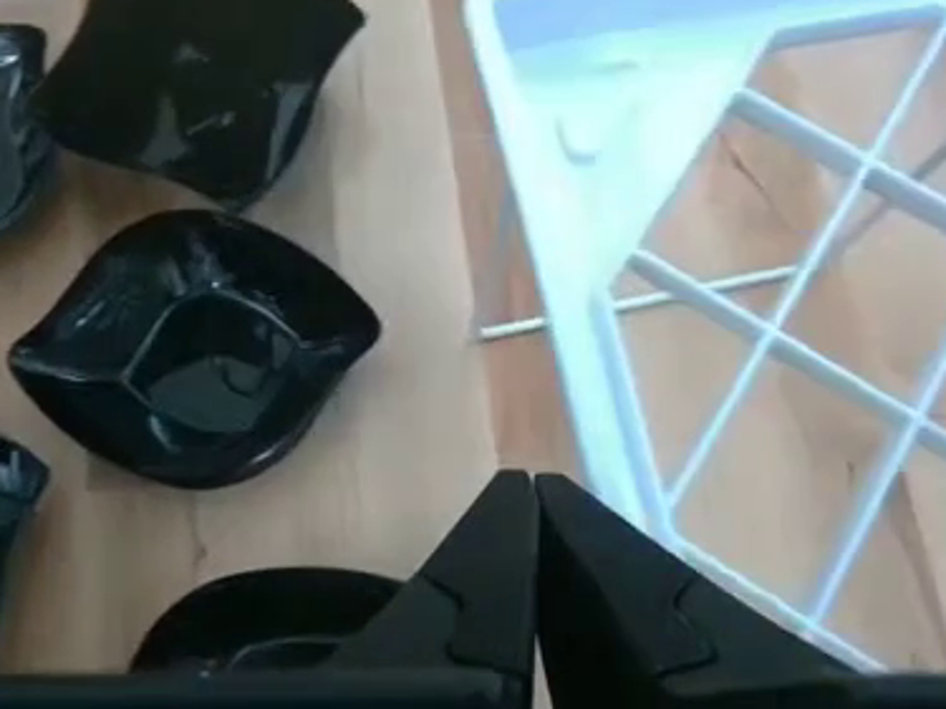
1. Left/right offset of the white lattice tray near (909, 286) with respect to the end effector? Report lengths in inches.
right 5.8 in
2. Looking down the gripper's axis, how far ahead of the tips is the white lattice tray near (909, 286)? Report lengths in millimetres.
182 mm
